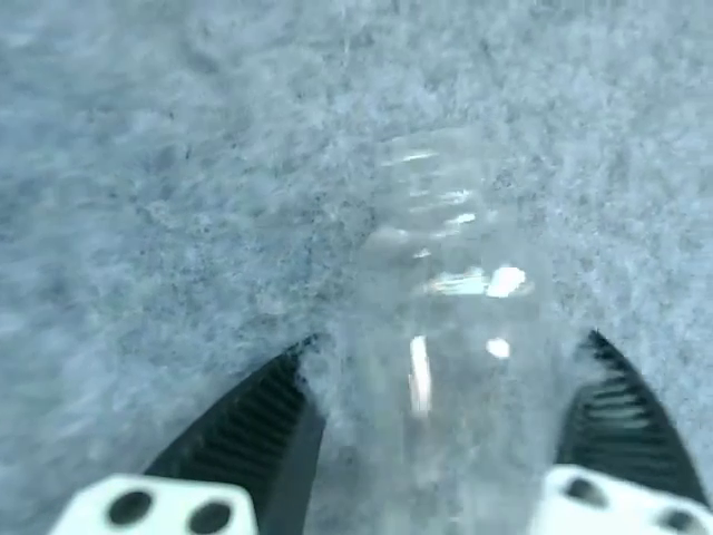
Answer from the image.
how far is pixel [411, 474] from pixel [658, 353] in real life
approx 7.9 cm
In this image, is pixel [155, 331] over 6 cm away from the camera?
yes
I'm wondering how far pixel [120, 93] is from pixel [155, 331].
They're about 4.4 cm apart.
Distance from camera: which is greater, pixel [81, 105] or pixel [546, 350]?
Farther: pixel [546, 350]
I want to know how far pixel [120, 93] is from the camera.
Estimated at 8.9 cm.
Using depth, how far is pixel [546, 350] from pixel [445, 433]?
My estimate is 3.1 cm.
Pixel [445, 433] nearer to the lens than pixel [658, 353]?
yes
